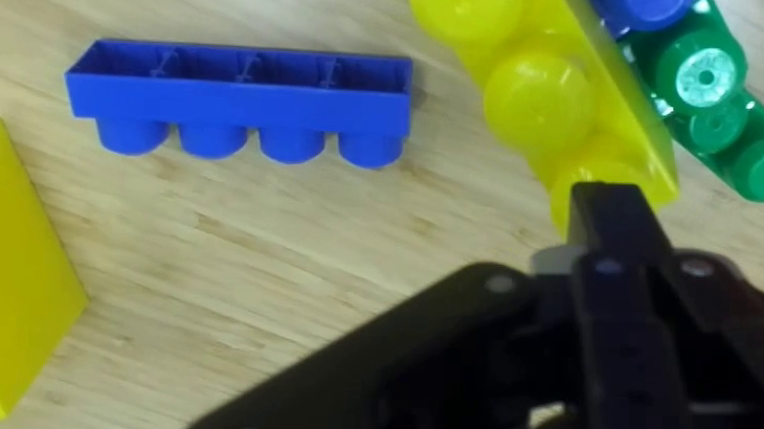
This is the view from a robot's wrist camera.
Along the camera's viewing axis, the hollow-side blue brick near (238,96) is 30.1 cm out.
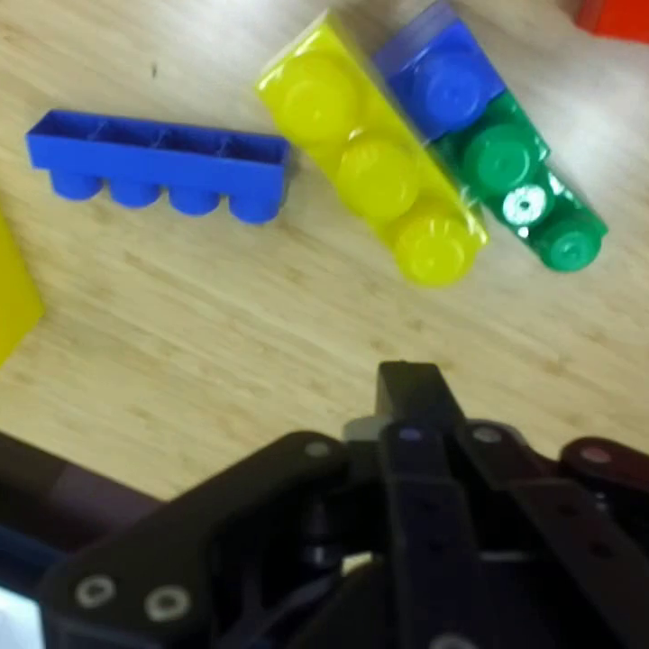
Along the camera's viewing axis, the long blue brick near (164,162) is 33.5 cm out.
